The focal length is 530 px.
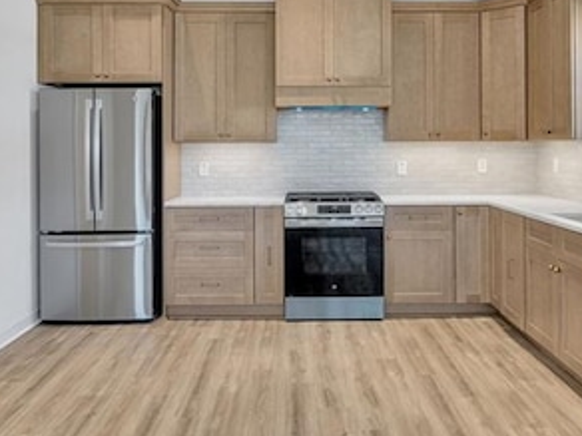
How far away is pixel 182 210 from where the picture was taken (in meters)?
4.24

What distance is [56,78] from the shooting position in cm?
411

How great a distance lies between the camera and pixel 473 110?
4361 millimetres

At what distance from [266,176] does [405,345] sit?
6.17 feet

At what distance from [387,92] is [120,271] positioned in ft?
8.12

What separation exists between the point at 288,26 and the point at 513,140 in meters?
2.05

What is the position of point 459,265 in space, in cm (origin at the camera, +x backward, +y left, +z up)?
(-422, -133, -35)

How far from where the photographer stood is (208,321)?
4.33 meters

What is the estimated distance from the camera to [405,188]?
15.6 feet

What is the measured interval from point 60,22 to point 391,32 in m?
2.63

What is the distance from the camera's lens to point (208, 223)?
4.25 meters

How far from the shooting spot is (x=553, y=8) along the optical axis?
360cm

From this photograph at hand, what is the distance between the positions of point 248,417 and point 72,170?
2.30 meters

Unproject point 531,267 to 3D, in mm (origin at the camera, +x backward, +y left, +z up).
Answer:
(-3505, -1580, -305)

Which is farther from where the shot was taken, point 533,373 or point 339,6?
point 339,6

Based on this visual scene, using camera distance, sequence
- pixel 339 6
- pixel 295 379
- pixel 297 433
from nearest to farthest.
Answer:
pixel 297 433
pixel 295 379
pixel 339 6

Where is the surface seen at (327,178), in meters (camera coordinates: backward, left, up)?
(-4.73, -0.34, 0.38)

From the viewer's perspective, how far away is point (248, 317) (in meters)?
4.36

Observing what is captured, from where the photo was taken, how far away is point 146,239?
13.7 feet

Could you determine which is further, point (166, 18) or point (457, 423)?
point (166, 18)

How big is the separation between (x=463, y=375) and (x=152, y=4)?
3.43m

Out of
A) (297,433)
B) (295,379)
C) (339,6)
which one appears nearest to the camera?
(297,433)
